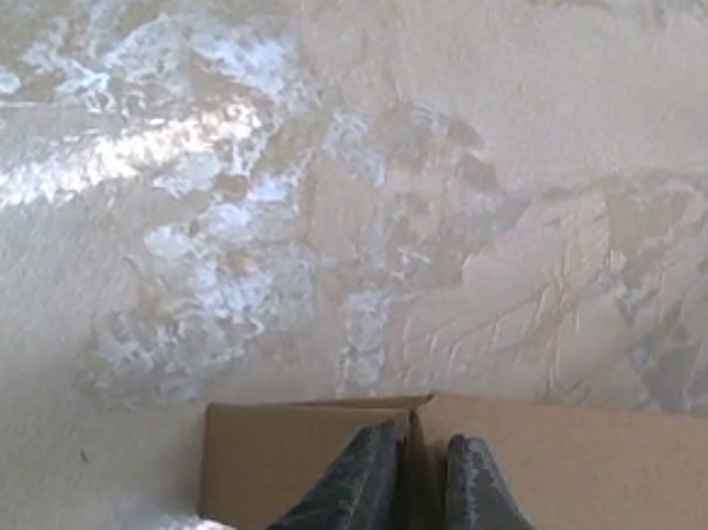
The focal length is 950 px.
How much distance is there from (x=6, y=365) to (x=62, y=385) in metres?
0.012

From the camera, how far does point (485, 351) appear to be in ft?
0.851

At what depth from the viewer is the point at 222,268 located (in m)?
0.225

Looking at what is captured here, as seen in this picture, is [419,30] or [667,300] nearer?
[419,30]

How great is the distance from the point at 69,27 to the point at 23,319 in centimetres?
6.4

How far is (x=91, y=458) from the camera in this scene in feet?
0.674

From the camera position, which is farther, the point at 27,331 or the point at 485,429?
the point at 27,331

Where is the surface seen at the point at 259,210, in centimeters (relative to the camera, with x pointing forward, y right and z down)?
(23.2, -2.2, -1.3)

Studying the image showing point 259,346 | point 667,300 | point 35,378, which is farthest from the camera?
point 667,300

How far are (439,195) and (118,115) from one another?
0.282 feet

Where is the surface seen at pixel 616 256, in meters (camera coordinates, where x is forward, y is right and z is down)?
(0.288, 0.082, -0.003)

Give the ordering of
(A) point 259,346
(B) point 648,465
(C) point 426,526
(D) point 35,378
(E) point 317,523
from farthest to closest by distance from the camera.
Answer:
(A) point 259,346
(D) point 35,378
(B) point 648,465
(C) point 426,526
(E) point 317,523

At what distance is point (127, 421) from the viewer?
21.0 centimetres

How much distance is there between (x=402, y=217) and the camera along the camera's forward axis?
251 millimetres

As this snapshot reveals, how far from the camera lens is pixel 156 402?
21.4 cm

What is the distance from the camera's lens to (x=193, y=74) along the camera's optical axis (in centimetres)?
22.8

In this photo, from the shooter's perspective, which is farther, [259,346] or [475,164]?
[475,164]

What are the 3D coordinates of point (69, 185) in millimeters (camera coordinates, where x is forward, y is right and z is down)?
(211, -60, -17)

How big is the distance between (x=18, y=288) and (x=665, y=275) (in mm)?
193

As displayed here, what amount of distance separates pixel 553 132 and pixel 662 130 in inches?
1.93

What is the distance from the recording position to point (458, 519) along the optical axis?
10.6 centimetres

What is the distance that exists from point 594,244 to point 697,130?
67mm

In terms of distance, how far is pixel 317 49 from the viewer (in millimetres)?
245
